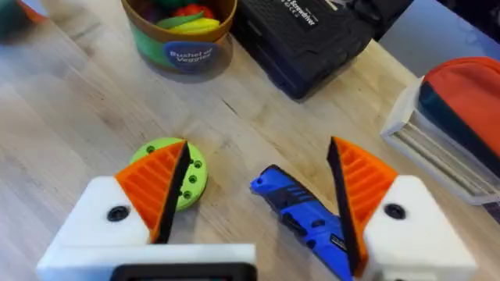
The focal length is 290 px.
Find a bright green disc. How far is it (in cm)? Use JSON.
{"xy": [200, 176], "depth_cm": 33.9}
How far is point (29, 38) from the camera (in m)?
0.371
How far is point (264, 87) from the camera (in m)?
0.435
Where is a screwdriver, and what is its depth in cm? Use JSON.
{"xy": [301, 219], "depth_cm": 33.4}
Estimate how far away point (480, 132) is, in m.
0.386
